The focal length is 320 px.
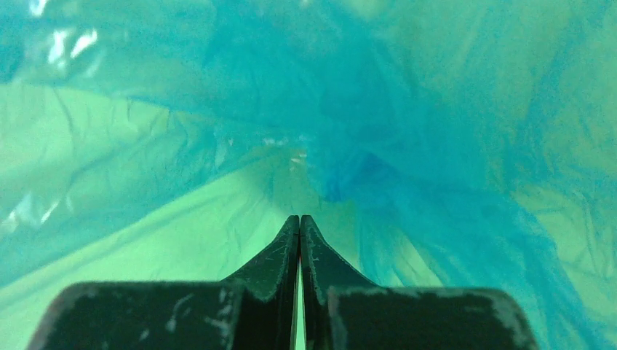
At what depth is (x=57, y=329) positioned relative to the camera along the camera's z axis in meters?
0.030

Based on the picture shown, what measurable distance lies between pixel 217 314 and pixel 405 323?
0.019 metres

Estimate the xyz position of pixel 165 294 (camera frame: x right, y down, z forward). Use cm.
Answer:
(-1.5, 1.2, 3.3)

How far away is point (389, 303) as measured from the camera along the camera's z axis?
0.106ft

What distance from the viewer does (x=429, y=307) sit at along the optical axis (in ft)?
0.105

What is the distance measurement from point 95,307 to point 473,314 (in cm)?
3.8

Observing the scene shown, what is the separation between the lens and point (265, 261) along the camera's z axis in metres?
0.089

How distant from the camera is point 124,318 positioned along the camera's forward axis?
31 millimetres

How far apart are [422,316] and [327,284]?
0.043m

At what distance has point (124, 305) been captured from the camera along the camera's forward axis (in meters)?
0.032

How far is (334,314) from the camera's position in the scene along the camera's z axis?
3.2 centimetres

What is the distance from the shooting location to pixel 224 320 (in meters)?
0.031

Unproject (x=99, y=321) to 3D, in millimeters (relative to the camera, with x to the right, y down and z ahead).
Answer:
(-21, 14, 31)

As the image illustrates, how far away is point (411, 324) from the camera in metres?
0.031

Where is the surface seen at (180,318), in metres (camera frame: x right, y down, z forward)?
(-0.013, 0.014, 0.031)

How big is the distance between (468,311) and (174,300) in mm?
30
